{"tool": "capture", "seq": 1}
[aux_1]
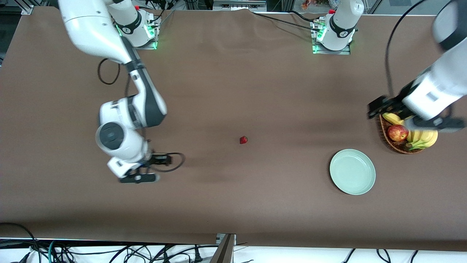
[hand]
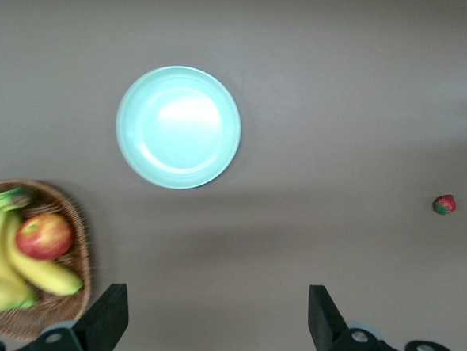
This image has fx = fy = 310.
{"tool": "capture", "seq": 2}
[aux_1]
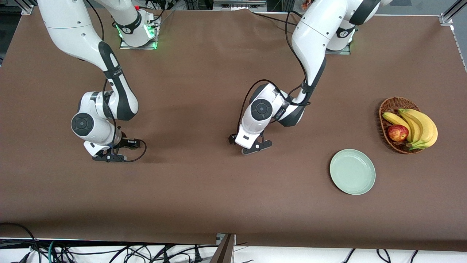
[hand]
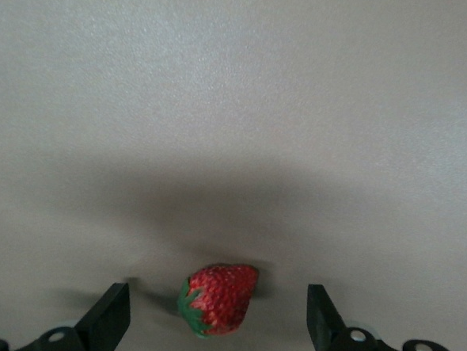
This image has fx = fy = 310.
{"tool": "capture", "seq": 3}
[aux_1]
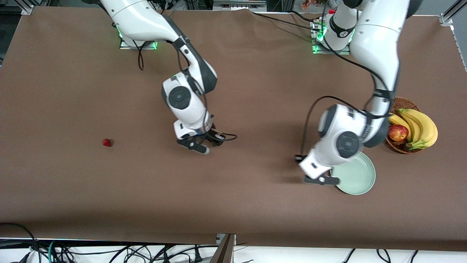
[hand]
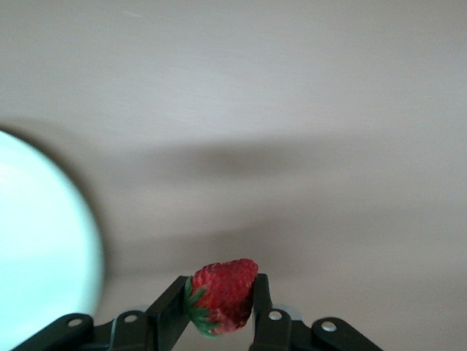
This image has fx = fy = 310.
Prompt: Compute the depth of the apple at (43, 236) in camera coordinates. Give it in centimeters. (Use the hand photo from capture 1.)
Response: 46.8

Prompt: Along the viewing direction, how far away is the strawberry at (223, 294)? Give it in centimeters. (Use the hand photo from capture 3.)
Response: 13.3

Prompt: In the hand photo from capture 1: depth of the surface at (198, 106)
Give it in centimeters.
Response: 51.1

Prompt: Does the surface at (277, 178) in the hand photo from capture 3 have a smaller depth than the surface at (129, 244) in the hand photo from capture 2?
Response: nope

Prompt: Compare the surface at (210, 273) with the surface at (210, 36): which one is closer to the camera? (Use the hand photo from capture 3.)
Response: surface at (210, 273)

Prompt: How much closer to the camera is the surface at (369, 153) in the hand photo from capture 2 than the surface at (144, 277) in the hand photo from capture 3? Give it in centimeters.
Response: 10.0

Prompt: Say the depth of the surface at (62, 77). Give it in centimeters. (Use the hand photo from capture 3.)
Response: 22.8

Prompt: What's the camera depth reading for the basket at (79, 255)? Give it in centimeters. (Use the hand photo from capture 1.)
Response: 52.4

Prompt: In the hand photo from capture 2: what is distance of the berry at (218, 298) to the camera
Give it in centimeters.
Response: 13.7

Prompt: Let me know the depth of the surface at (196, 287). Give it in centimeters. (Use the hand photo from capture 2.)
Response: 13.9

